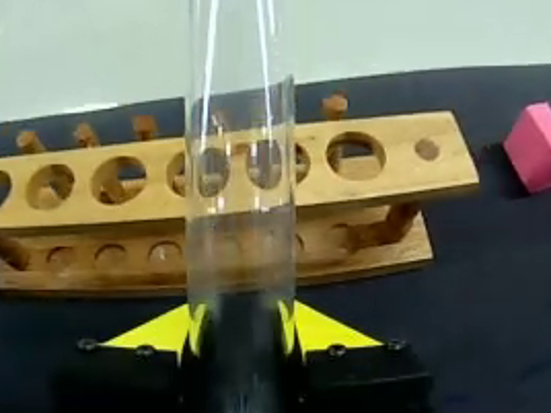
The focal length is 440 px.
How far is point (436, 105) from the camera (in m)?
0.281
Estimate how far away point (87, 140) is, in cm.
18.6
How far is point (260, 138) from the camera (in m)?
0.095
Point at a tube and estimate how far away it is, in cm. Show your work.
Position in the image: (243, 87)
Endpoints: (186, 236), (295, 236)
Span in the image = 295 - 186 = 109 px
True span ~ 2.4 cm
Depth = focal length * true span / span in the image = 440 * 2.4 / 109 = 9.7 cm
